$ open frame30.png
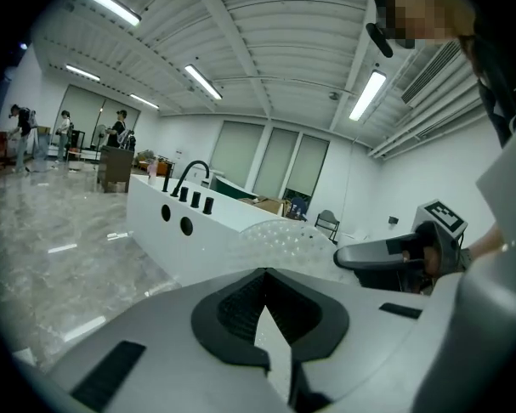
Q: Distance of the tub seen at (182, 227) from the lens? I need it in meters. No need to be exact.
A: ~0.7 m
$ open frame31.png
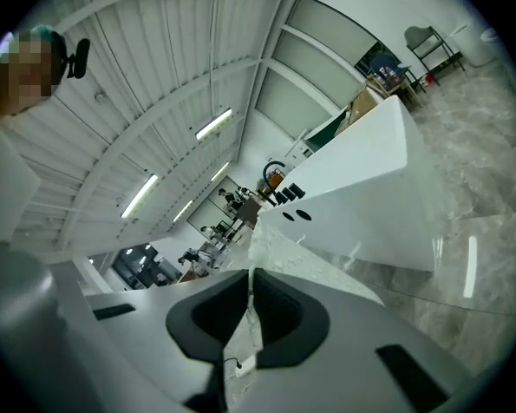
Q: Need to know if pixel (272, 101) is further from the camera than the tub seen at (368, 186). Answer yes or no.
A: Yes
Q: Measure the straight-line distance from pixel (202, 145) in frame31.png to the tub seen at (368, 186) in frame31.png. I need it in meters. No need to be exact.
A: ~4.2 m
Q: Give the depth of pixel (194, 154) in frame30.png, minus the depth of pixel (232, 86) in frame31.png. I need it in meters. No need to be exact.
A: 1.6 m
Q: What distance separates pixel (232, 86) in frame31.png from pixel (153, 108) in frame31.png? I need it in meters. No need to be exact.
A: ~2.1 m
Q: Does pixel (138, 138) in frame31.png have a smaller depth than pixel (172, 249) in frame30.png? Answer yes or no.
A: No
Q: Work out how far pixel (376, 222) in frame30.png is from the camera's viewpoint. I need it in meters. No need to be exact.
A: ~2.4 m
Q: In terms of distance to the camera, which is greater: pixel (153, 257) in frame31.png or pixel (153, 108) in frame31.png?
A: Pixel (153, 257) in frame31.png
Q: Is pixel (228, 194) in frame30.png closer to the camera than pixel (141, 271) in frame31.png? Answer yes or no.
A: Yes
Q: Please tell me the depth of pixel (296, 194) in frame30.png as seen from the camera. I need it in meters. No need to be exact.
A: ~3.5 m
